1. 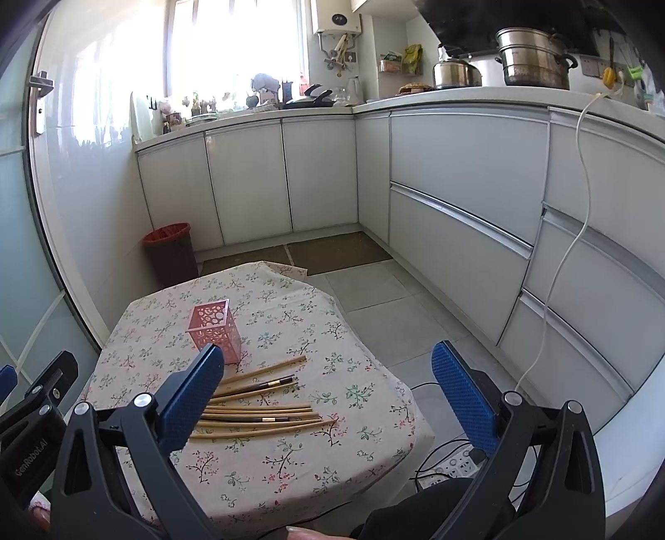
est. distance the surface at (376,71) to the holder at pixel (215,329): 1.757 metres
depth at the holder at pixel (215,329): 0.393 metres
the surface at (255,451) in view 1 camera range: 0.293 metres
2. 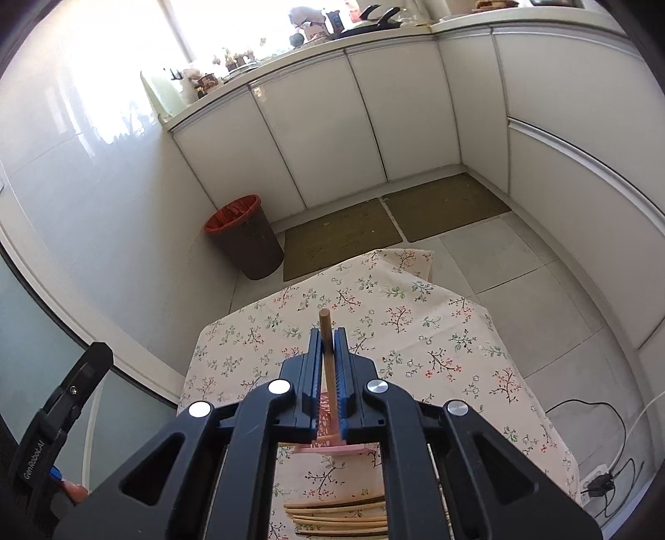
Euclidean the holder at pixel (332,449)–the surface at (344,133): 1.061 metres
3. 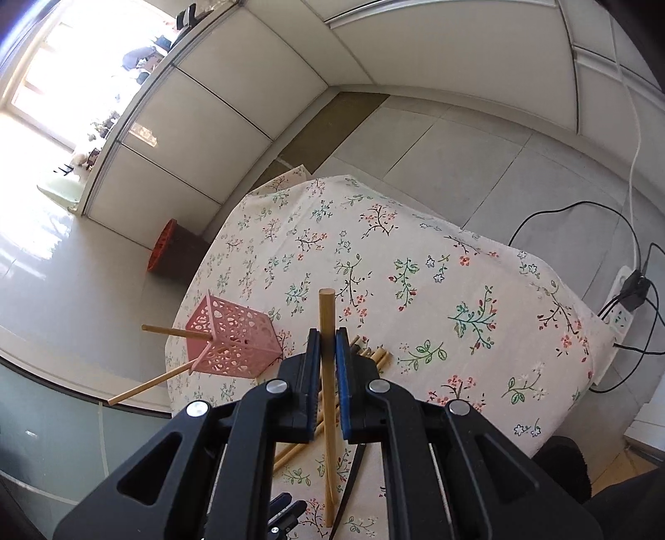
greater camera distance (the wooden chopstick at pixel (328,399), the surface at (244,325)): The surface at (244,325)
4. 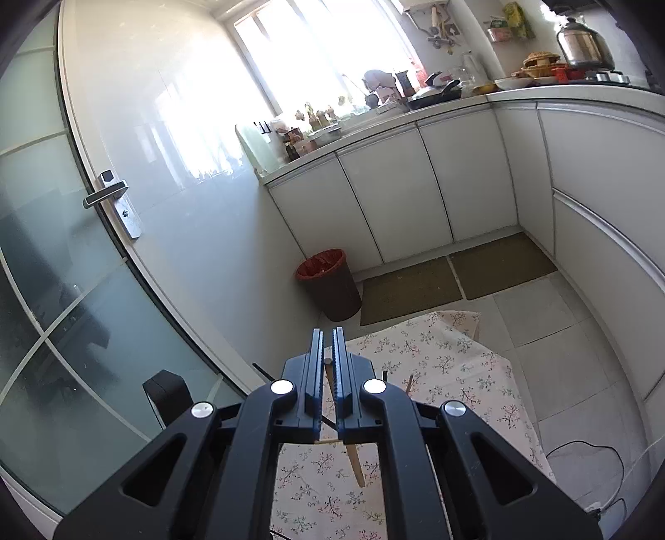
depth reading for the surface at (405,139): 1.002 metres
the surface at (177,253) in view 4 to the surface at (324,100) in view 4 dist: 1.468 metres
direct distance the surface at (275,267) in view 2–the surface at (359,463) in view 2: 0.907 metres
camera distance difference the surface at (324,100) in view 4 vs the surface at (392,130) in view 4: 0.493 metres
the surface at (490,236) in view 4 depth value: 1.179 metres
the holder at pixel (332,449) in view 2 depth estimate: 0.219 metres
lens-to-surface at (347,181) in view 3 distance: 0.385 metres
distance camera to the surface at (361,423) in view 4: 0.069 metres
